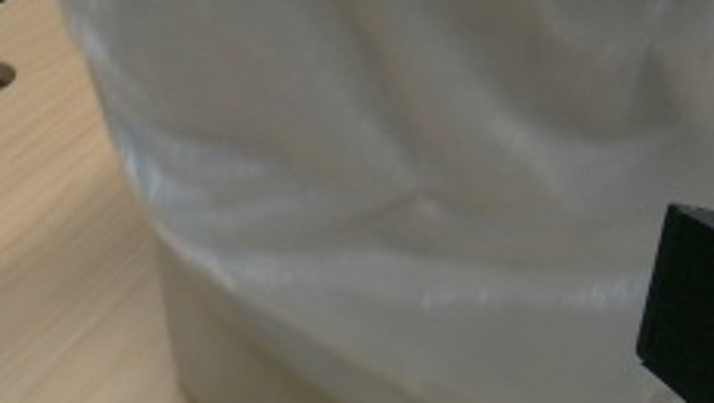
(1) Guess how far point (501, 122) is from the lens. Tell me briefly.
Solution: Point (501, 122) sits 14.3 centimetres from the camera.
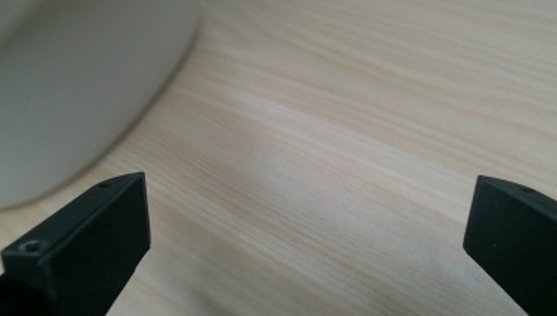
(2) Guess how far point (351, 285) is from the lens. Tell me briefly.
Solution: Point (351, 285) sits 12.3 centimetres from the camera.
